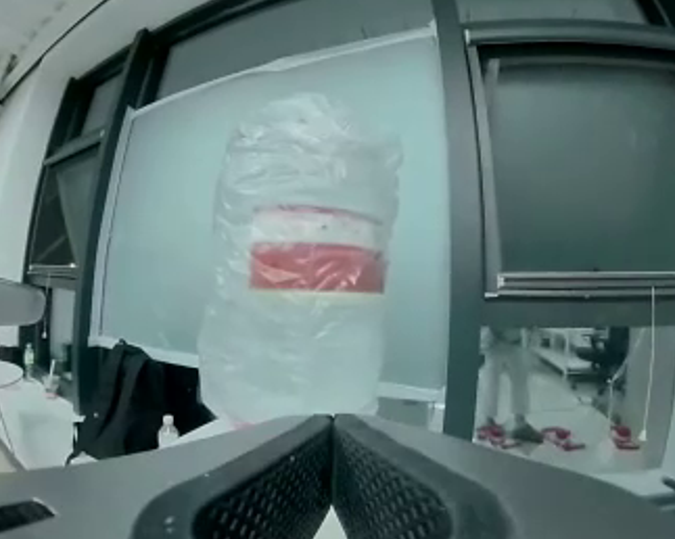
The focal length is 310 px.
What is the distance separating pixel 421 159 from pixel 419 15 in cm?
70.6

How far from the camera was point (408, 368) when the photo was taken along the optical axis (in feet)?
2.863

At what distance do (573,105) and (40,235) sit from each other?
2.943 m

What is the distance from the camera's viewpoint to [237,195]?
38.2 cm

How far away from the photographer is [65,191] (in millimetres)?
1653

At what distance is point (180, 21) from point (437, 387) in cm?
220.6

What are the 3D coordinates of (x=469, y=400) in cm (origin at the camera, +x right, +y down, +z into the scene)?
(34.0, 33.8, 75.4)

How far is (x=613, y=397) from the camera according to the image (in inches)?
40.09

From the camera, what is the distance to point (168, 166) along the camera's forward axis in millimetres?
1311

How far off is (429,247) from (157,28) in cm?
203.5

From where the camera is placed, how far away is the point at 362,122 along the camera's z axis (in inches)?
14.50

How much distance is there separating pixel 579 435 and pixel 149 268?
1.975 m

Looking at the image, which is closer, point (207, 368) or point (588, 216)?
point (207, 368)

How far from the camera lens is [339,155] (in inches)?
14.01

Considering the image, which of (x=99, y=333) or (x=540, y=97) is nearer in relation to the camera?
(x=540, y=97)

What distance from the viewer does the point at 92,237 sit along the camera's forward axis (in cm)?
137.1

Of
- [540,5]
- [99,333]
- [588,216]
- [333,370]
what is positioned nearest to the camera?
[333,370]

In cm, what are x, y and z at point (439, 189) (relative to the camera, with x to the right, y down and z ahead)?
(30.2, -23.6, 89.3)

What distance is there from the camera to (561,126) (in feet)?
2.648

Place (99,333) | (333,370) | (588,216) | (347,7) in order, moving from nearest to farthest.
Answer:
(333,370) → (588,216) → (347,7) → (99,333)

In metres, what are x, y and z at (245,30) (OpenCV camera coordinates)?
(-0.471, -1.234, 1.362)

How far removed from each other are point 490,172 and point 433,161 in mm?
182
